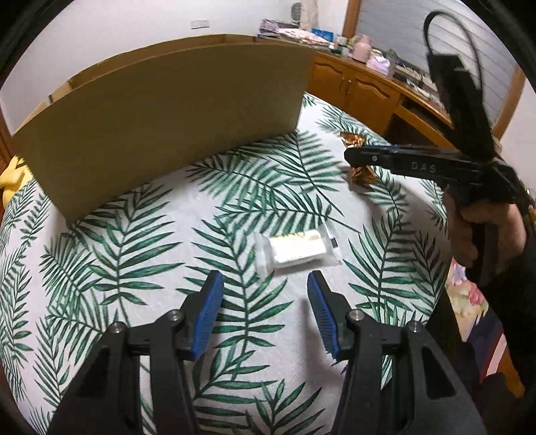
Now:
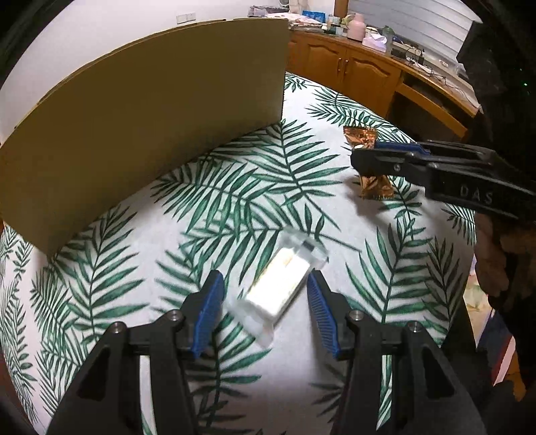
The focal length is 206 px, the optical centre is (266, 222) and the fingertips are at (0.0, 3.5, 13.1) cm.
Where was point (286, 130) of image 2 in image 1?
[300, 138]
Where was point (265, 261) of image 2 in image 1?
[287, 232]
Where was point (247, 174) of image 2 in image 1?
[271, 168]
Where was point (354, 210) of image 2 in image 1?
[354, 203]
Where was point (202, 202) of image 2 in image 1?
[234, 185]
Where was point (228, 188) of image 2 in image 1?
[256, 177]
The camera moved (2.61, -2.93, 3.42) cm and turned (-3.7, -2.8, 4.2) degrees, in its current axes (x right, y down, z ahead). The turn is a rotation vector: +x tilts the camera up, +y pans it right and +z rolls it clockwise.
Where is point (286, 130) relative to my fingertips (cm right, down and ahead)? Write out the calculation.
Same point in image 1: (300, 138)
Lens distortion: small
Corrected for the turn = (300, 138) rotated by (3.7, 2.8, -4.2) degrees = (305, 118)
Parallax in x = 305 - 286 = 19 px
Pixels from centre = 305 - 266 = 39 px
Depth = (focal length * move right - pixels from centre * move ahead) / parallax = (206 * 2.61 - 39 * 3.42) / 19 = (537.66 - 133.38) / 19 = 404.28 / 19 = 21.3 cm
Right of the camera ≈ 2.3 cm
Down from the camera ≈ -10.2 cm
Offset = (right, down, depth) - fingertips = (2.3, -10.2, 21.3) - (0.0, 3.5, 13.1) = (2.3, -13.7, 8.2) cm
Between the fingers? no
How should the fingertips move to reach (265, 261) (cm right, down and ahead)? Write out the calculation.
Same point in image 1: (287, 232)
Lens distortion: small
Corrected for the turn = (287, 232) rotated by (3.7, 2.8, -4.2) degrees = (297, 217)
Parallax in y = 217 - 261 = -44 px
Pixels from centre = 217 - 222 = -5 px
Depth = (focal length * move down - pixels from centre * move ahead) / parallax = (206 * (-2.93) - (-5) * 3.42) / (-44) = (-603.58 - (-17.1)) / (-44) = -586.48 / (-44) = 13.3 cm
Right of the camera = (x - centre x) * depth / focal length = (265 - 266) * 13.3 / 206 = -0.1 cm
Down from the camera = (y - centre y) * depth / focal length = (261 - 222) * 13.3 / 206 = 2.5 cm
Offset = (right, down, depth) - fingertips = (-0.1, 2.5, 13.3) - (0.0, 3.5, 13.1) = (-0.1, -1.0, 0.2) cm
Between the fingers? yes
